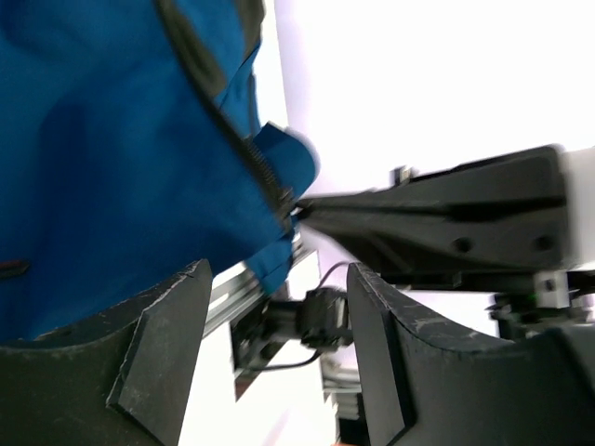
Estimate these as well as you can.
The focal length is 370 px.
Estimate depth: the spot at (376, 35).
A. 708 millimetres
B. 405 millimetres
A. 708 millimetres
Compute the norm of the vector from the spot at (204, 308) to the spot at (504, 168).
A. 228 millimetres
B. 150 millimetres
B. 150 millimetres
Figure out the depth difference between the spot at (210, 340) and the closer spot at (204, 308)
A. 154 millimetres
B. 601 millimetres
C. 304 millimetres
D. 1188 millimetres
C. 304 millimetres
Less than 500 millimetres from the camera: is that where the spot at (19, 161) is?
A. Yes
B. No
A. Yes
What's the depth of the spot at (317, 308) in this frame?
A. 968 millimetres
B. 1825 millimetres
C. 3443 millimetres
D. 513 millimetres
D. 513 millimetres
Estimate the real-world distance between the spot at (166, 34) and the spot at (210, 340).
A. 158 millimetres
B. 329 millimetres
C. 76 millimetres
B. 329 millimetres
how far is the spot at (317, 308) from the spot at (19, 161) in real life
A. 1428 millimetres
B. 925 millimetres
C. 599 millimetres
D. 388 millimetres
D. 388 millimetres
